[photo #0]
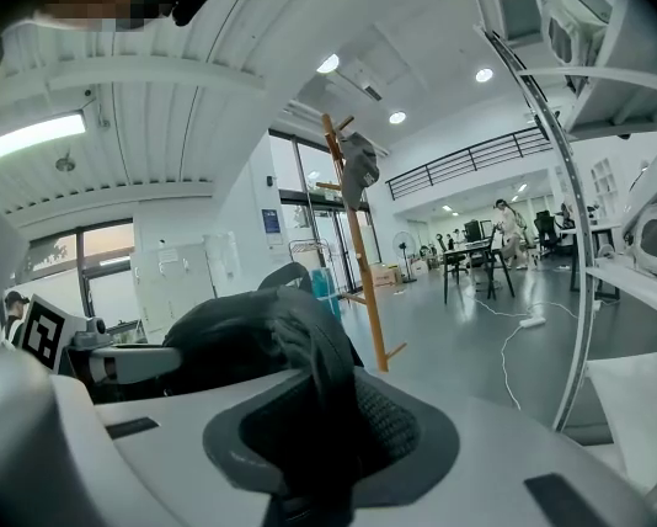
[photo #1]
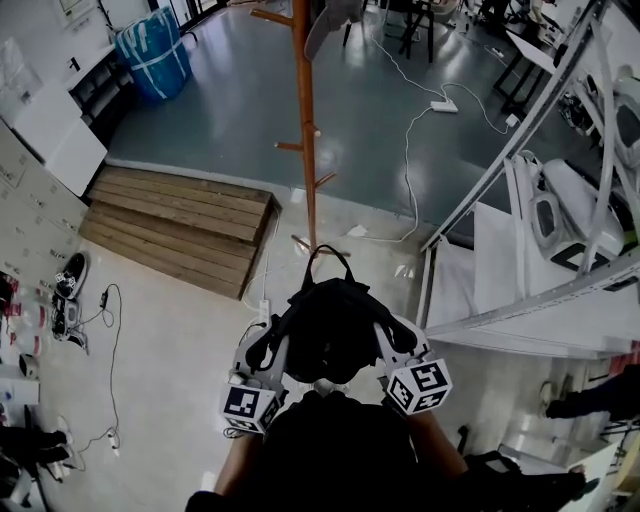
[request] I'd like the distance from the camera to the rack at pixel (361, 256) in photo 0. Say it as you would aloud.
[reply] two feet
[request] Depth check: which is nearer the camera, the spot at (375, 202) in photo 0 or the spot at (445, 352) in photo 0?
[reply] the spot at (445, 352) in photo 0
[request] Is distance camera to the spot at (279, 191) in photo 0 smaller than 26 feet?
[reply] yes
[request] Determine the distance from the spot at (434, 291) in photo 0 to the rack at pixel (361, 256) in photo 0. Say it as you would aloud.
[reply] eleven feet
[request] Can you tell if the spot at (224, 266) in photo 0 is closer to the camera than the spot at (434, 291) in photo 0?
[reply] yes
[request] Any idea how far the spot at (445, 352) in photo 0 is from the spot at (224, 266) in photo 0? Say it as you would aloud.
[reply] nine feet
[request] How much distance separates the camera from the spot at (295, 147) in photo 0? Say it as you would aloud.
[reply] fourteen feet
